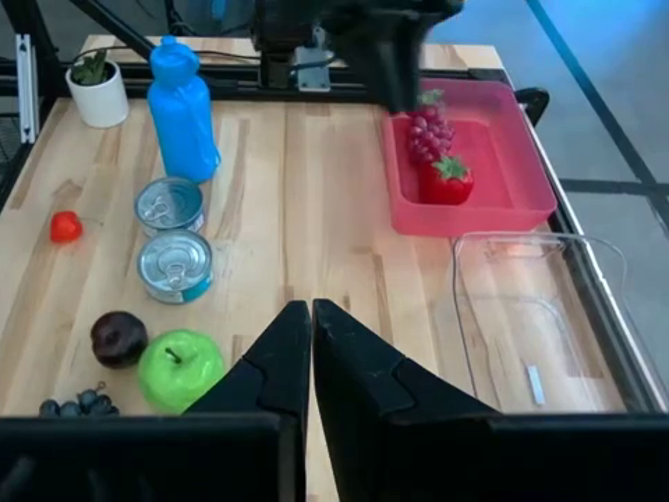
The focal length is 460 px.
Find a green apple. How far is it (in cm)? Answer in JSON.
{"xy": [183, 363], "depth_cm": 40.8}
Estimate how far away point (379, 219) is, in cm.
59.6
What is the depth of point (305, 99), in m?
0.73
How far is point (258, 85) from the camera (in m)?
0.74
